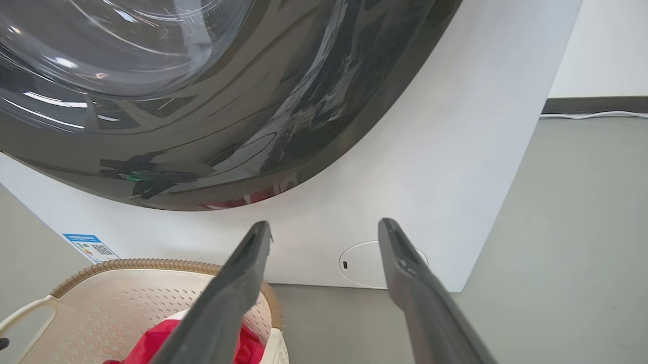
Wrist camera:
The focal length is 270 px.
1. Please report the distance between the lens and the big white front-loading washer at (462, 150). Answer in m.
Depth: 0.208 meters.
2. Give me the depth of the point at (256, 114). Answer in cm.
It's about 18.5 centimeters away.
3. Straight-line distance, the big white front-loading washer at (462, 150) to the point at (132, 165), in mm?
It's about 262 millimeters.
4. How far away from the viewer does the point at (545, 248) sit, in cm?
Depth: 42.1 centimeters.
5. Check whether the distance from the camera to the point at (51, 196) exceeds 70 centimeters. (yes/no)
no
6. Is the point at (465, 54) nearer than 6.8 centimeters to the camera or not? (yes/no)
no
